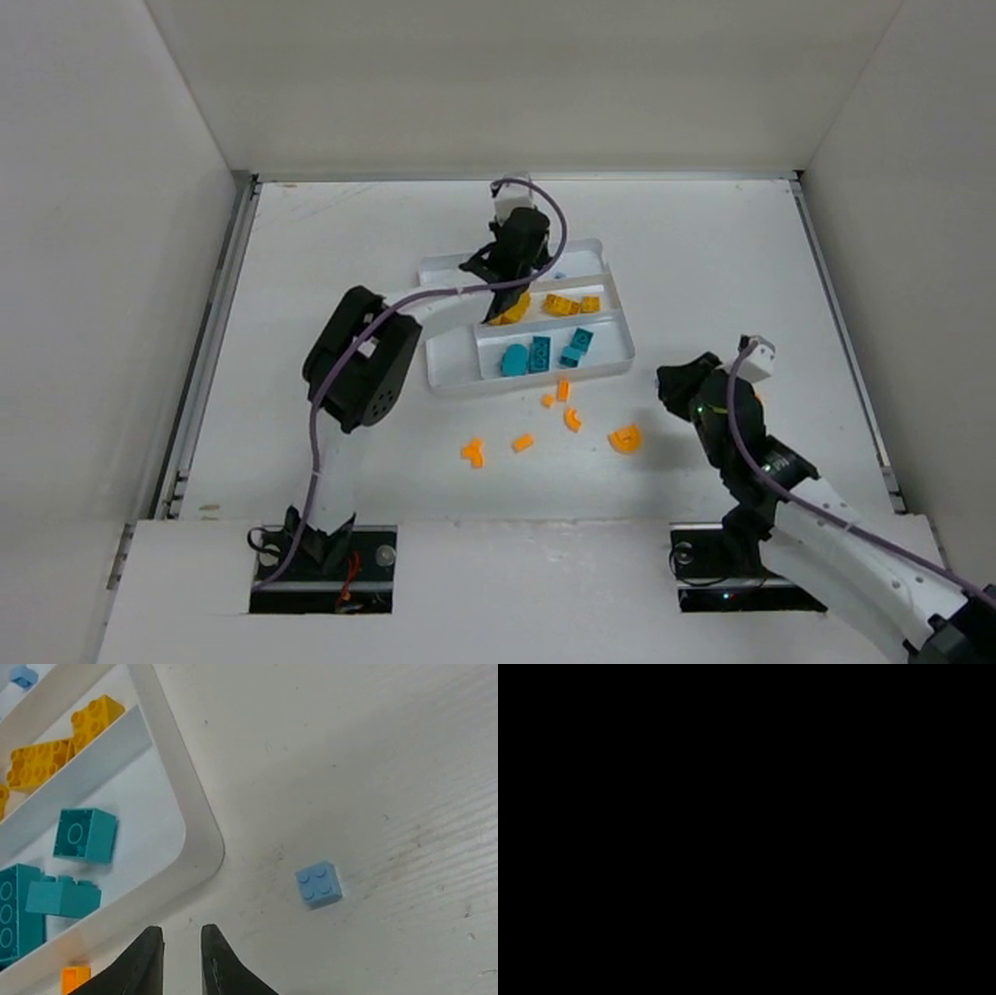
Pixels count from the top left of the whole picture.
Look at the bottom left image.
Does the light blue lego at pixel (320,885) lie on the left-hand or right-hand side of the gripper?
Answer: right
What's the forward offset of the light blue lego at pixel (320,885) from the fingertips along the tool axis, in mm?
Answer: 49
